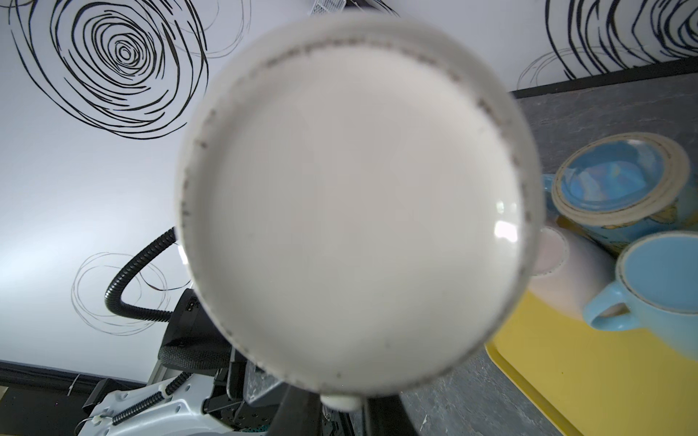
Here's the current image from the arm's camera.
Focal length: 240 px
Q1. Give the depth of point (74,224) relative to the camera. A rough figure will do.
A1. 52 centimeters.

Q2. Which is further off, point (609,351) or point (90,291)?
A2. Point (90,291).

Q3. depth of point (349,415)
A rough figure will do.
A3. 6 centimeters.

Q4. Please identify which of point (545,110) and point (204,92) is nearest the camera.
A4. Point (545,110).

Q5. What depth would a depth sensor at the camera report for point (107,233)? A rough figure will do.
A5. 54 centimeters.

